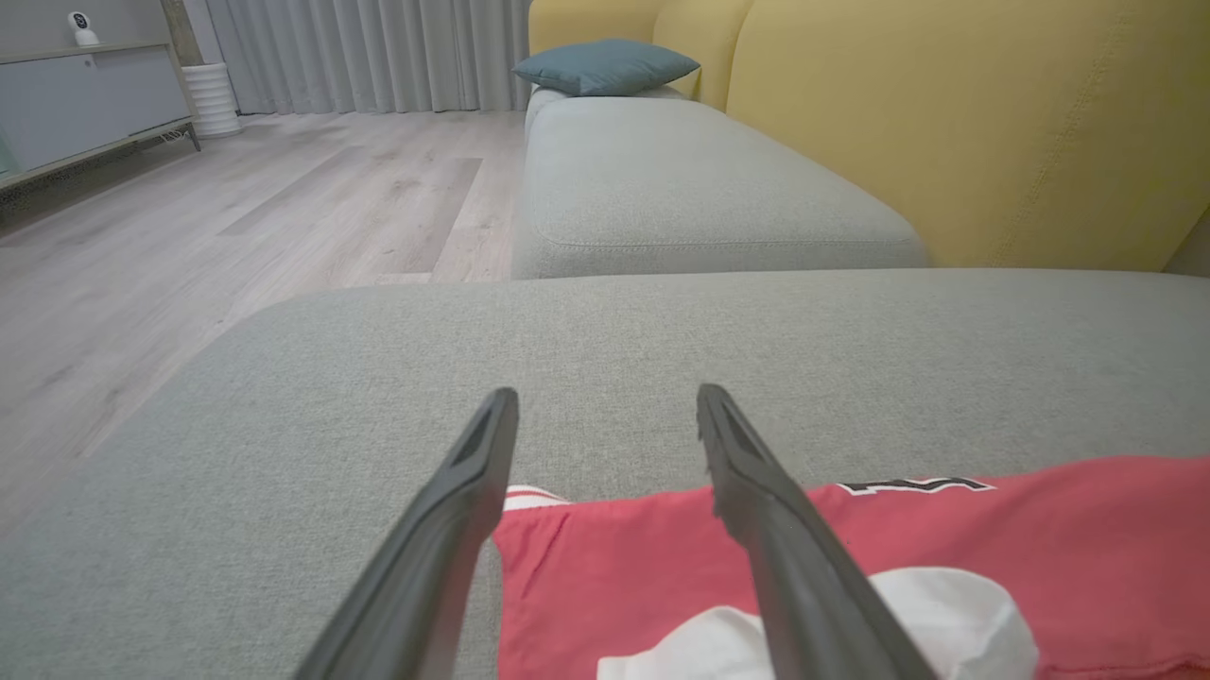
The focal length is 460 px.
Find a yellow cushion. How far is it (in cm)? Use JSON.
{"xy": [1010, 114], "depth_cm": 53.3}
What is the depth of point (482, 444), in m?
0.09
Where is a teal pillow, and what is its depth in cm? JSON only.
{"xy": [611, 67], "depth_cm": 144.8}
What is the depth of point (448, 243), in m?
1.38
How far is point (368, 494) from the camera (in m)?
0.21
